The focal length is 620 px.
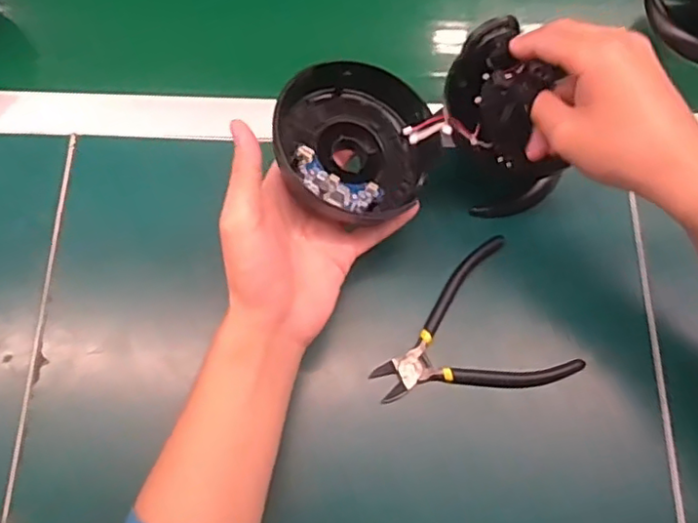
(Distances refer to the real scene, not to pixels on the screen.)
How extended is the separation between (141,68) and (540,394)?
685mm

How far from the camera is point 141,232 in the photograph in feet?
1.649

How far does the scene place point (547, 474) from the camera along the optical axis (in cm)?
45.7

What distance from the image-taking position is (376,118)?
44.9cm

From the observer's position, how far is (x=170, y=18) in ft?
2.763

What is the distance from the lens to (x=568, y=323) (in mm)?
486

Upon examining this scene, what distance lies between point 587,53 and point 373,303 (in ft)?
0.780

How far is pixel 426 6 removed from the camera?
93.1 centimetres

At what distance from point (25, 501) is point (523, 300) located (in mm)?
392

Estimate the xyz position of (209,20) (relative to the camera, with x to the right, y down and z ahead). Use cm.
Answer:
(-19.4, -33.4, 86.1)

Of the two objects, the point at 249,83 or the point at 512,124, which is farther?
the point at 249,83

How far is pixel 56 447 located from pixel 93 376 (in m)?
0.055

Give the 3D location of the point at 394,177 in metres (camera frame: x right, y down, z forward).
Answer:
(0.032, -0.060, 0.445)

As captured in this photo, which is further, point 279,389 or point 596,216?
point 596,216

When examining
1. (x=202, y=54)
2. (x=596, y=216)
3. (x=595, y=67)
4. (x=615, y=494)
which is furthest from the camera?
(x=202, y=54)

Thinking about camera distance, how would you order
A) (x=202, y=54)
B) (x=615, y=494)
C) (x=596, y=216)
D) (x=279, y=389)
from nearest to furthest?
(x=279, y=389)
(x=615, y=494)
(x=596, y=216)
(x=202, y=54)

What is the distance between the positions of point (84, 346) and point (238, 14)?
0.575 meters

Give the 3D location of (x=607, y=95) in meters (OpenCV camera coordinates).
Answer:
(0.147, -0.095, 0.354)

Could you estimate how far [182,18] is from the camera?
848mm

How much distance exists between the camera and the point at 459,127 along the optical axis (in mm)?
450

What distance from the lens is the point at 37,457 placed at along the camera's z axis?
0.441 meters

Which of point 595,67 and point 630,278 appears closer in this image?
point 595,67

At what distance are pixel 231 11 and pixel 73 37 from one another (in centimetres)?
21.1
